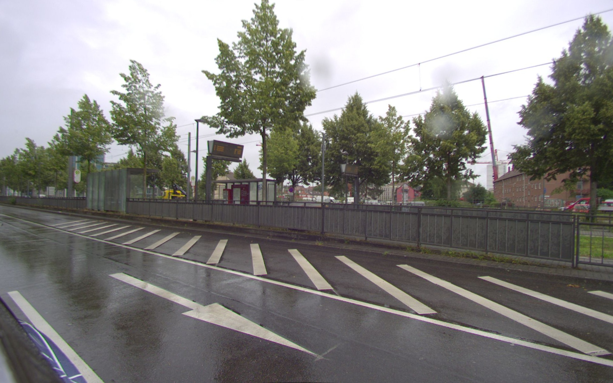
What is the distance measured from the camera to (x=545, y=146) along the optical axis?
83.5ft

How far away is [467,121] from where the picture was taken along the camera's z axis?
2935 centimetres

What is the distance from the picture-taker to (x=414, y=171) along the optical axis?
31.0m

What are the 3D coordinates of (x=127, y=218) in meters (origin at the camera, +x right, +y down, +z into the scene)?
(-9.82, 1.54, 18.01)

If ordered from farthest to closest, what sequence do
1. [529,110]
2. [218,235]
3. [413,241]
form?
[529,110], [218,235], [413,241]

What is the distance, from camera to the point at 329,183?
125 ft

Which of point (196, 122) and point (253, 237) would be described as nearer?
point (253, 237)

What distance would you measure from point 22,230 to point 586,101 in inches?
1343

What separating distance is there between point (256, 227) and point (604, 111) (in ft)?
76.7

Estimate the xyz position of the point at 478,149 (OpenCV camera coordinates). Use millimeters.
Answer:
(16276, -3654, 29350)

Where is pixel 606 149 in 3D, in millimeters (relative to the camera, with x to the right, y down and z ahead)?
(20643, -2683, 21609)

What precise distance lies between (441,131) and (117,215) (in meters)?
26.2

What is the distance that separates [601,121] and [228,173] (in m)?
30.7

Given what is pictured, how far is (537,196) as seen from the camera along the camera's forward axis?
239ft

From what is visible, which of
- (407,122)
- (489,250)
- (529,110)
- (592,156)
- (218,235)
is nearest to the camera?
(489,250)

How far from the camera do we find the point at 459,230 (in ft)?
22.9

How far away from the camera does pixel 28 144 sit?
37.0 meters

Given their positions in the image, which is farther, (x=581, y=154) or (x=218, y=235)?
(x=581, y=154)

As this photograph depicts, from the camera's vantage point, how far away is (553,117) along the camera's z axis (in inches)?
919

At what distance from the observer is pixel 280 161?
1042 inches

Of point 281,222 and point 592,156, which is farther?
point 592,156

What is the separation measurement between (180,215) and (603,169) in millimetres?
28594

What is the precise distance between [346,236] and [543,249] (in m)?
4.64
